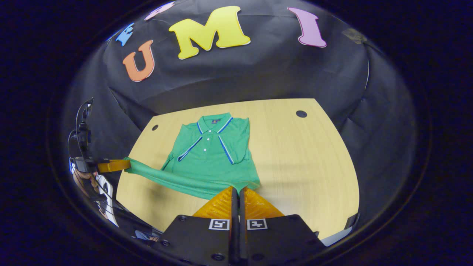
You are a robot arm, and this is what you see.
Along the image's vertical axis, the collar is displaced from the green polo shirt seen at (209, 164) in this direction: up.
In the camera's frame, moving the sleeve seen at (235, 137) to where the green polo shirt seen at (209, 164) is takes 9 cm left, 11 cm down and 7 cm back.
